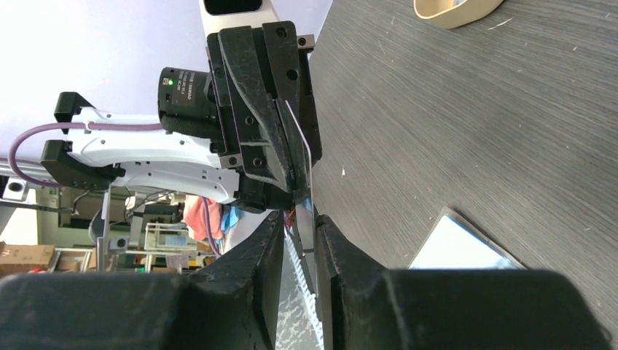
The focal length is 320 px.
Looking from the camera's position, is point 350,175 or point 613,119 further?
point 350,175

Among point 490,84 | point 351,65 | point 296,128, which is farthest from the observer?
point 351,65

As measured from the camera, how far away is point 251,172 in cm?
22.3

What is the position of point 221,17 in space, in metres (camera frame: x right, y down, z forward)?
(-0.060, -0.116, 0.225)

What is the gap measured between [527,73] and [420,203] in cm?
17.0

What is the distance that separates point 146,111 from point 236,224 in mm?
445

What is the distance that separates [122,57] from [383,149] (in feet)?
2.006

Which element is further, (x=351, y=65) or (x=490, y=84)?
(x=351, y=65)

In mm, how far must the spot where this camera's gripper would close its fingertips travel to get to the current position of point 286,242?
552

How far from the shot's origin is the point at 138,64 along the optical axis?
2.319ft

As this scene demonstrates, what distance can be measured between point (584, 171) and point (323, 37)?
56.0 cm

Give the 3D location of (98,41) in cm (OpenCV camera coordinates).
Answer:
(-43.6, -29.0, 65.8)

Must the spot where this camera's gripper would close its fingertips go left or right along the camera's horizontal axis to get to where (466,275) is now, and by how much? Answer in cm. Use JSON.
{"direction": "right", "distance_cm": 2.1}

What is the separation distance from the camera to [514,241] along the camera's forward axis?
0.277 m

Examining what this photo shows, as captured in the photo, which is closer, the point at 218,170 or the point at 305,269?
the point at 218,170

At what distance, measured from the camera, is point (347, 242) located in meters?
0.102

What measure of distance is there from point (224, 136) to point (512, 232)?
26.2 cm

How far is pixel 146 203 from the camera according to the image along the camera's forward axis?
37.44 inches

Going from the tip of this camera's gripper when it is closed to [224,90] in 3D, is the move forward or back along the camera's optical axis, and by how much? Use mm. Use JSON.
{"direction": "forward", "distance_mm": 73}

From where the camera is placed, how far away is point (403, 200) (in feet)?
1.322

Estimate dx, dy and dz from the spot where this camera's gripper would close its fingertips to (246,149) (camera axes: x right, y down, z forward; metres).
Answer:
(-0.039, -0.039, 0.075)

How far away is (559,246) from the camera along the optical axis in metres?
0.246

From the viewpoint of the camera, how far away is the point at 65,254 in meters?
3.736

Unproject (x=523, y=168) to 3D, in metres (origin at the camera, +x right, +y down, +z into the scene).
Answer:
(0.195, -0.009, 0.279)

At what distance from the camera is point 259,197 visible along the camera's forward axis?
1.960ft

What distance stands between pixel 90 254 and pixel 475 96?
4.609 meters

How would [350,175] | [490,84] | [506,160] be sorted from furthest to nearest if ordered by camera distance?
[350,175]
[490,84]
[506,160]
